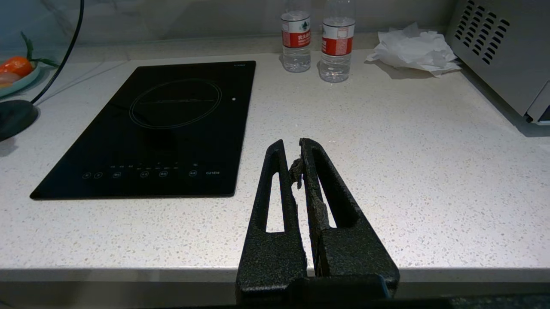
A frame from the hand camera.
Measure how far point (216,191) and point (58,179) are from each other.
[A] 10.4 in [B] 20.4 in [C] 78.6 in [D] 40.0 in

A

Measure how far point (482,153) and point (142,69) are from each other.
[A] 56.9 in [B] 207.2 in [C] 29.9 in [D] 108.6 in

C

Measure how far point (126,59) and point (362,120) are from each other.
[A] 12.0 in [B] 25.8 in

B

